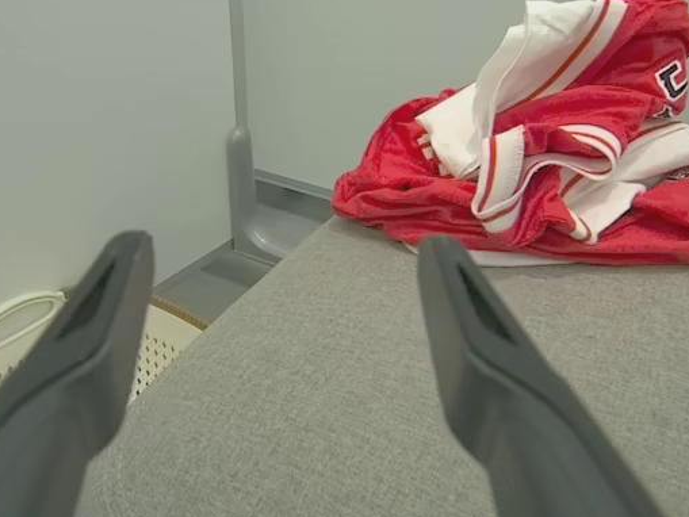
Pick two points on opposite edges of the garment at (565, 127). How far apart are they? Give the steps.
Actual span ≈ 14.9 cm
Edge pixels: (565, 2), (565, 259)
Span in pixels = 259 − 2 = 257 px
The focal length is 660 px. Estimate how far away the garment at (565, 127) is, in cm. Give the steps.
Distance = focal length × actual span ÷ span in pixels = 660 × 14.9 ÷ 257 = 38.3 cm
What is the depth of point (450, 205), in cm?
38.2
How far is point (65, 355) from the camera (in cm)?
8.0
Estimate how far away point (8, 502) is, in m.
0.064
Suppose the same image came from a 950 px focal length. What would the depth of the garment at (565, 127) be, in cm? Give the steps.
Distance = focal length × actual span ÷ span in pixels = 950 × 14.9 ÷ 257 = 55.1 cm
